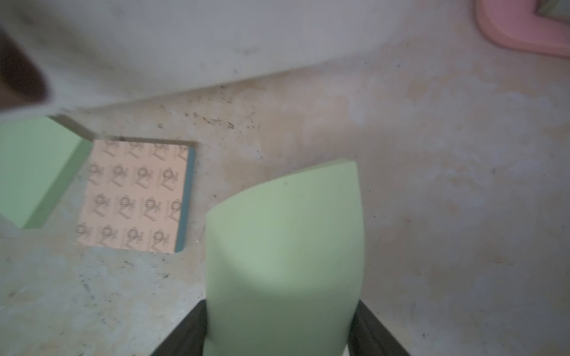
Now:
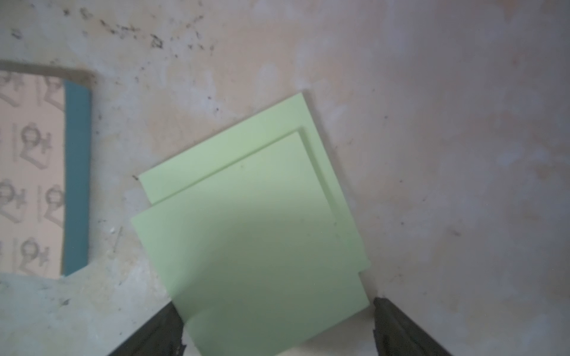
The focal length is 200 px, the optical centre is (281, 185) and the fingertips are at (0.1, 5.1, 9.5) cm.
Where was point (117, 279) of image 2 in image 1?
[199, 259]
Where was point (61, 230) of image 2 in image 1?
[177, 224]
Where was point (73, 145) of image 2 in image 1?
[187, 178]
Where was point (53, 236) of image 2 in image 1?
[172, 228]
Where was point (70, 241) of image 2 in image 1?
[180, 231]
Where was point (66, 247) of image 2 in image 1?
[178, 234]
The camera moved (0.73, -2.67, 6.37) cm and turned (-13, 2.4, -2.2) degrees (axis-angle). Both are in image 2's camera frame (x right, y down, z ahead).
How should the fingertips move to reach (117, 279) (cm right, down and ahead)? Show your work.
Match in image 1: (199, 259)
Lens distortion: small
Without the rotation = (199, 259) rotated by (13, -2.4, 2.2) degrees = (192, 208)
Parallax in x = 192 - 117 = 75 px
Pixels from centre = 192 - 281 = -89 px
Depth = (focal length * move right - pixels from centre * move ahead) / parallax = (200 * 0.73 - (-89) * 6.37) / 75 = (146 - (-566.93)) / 75 = 712.93 / 75 = 9.5 cm
Right of the camera: about -7.8 cm
Down from the camera: about 4.1 cm
Offset = (right, down, depth) - fingertips = (-7.8, 4.1, 9.5) - (0.1, 5.1, 9.5) = (-7.9, -1.0, 0.0) cm
Between the fingers? no
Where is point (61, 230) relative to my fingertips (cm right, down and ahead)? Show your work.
Match in image 1: (177, 224)
Lens distortion: small
Without the rotation = (177, 224) rotated by (13, -2.4, 2.2) degrees = (167, 174)
Parallax in x = 167 - 61 = 106 px
Pixels from centre = 167 - 281 = -114 px
Depth = (focal length * move right - pixels from centre * move ahead) / parallax = (200 * 0.73 - (-114) * 6.37) / 106 = (146 - (-726.18)) / 106 = 872.18 / 106 = 8.2 cm
Right of the camera: about -9.1 cm
Down from the camera: about 1.7 cm
Offset = (right, down, depth) - fingertips = (-9.1, 1.7, 8.2) - (0.1, 5.1, 9.5) = (-9.2, -3.4, -1.3) cm
Between the fingers? no
